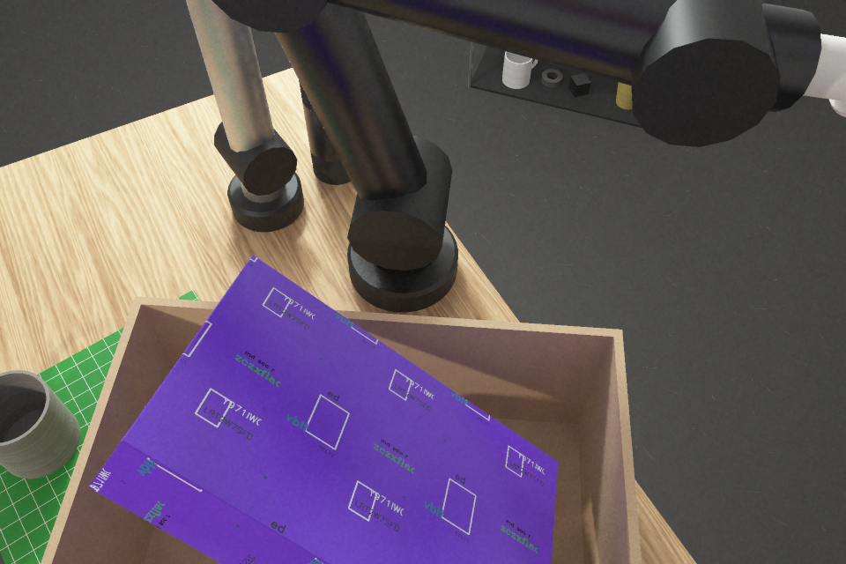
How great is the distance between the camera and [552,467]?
0.603 meters

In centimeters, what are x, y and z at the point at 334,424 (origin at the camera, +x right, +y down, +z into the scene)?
(-5.8, 9.3, 49.8)

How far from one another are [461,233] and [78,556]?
1.470 m

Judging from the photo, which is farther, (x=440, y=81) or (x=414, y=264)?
(x=440, y=81)

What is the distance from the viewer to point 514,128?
216.0cm

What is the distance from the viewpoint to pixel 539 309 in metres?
1.811

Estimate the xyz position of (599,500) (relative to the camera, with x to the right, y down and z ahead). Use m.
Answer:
(0.144, 0.178, 0.625)

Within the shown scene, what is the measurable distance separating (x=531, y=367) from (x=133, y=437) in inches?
14.03

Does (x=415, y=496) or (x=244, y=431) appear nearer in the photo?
(x=244, y=431)

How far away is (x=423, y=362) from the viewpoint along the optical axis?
672mm

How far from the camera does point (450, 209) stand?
6.522 feet

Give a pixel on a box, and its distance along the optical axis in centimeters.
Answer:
(324, 448), 48.1 centimeters

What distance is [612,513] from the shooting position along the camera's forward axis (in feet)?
1.884

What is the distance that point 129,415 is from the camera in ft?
2.035

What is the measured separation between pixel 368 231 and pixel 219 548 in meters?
0.358

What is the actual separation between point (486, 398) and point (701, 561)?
99.8 centimetres

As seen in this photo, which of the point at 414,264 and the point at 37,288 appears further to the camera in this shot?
the point at 37,288

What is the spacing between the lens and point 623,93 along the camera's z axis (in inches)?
84.74
